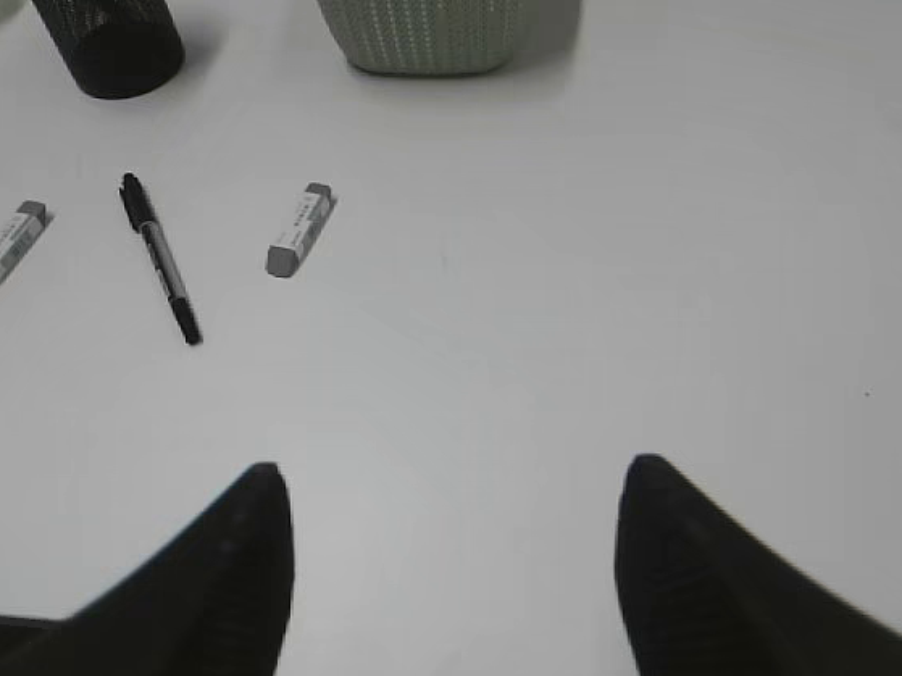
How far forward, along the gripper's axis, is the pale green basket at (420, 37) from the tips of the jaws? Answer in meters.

0.432 m

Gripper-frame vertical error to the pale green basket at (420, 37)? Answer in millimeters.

Up by 49 mm

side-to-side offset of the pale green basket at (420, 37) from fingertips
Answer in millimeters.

Left by 14 mm

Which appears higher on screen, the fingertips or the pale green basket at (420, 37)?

The pale green basket at (420, 37)

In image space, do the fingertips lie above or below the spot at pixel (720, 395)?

Below

